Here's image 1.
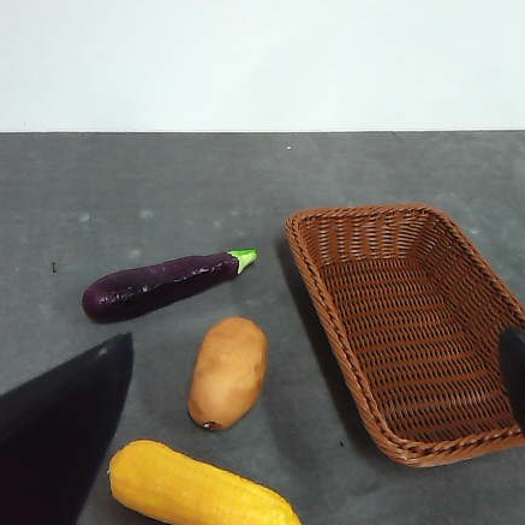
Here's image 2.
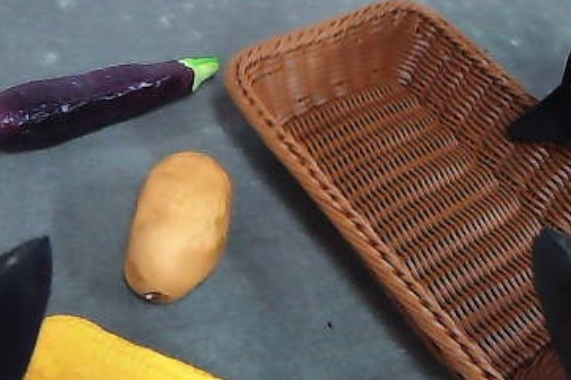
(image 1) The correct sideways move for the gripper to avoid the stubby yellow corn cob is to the right.
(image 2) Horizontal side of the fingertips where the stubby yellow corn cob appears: left
